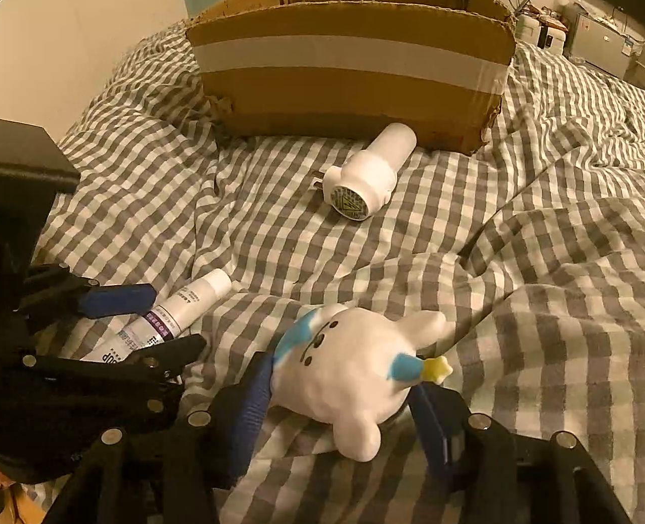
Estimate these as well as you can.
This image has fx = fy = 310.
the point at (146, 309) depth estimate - 18 centimetres
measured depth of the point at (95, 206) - 19 centimetres
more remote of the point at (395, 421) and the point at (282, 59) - the point at (282, 59)
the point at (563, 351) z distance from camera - 9 centimetres
